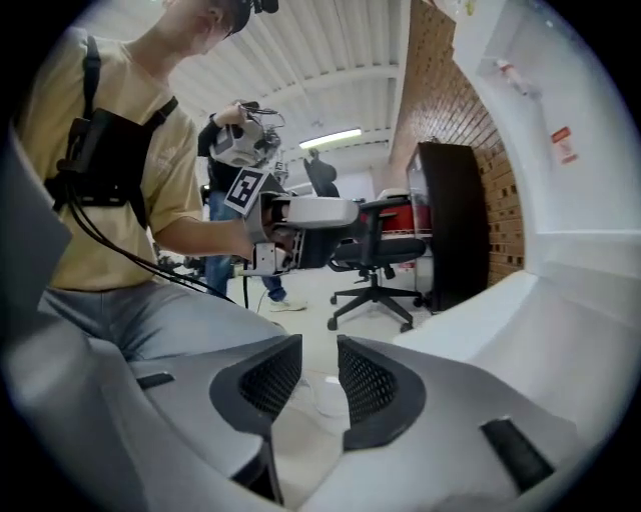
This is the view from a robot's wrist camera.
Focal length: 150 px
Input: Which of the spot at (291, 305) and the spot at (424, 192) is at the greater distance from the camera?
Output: The spot at (291, 305).
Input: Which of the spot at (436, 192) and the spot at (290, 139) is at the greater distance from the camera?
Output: The spot at (290, 139).
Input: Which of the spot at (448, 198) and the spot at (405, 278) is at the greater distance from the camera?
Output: The spot at (405, 278).
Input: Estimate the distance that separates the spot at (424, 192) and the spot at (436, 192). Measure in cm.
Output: 8.8 cm.
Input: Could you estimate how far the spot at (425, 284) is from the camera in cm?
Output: 91.8 cm.
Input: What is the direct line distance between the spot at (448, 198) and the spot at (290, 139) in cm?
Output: 340.4 cm.
